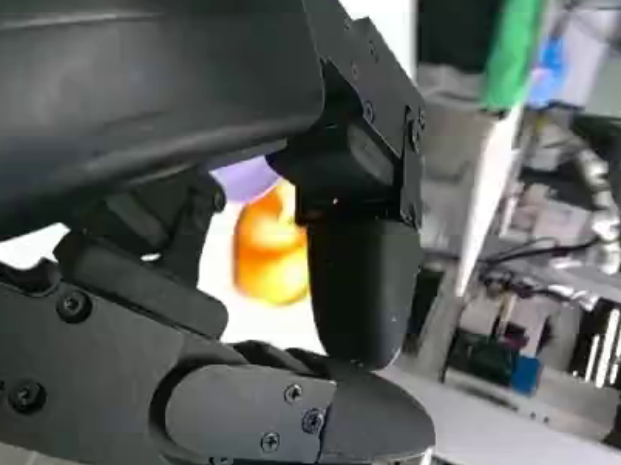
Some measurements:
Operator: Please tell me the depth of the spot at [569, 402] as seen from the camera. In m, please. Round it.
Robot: Approx. 4.67 meters
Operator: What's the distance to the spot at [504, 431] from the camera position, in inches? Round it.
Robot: Approx. 132 inches
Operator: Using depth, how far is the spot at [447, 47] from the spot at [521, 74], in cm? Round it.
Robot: Approx. 14 centimeters
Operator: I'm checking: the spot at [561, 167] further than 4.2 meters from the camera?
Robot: No
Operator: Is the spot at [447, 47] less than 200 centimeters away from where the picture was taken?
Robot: Yes
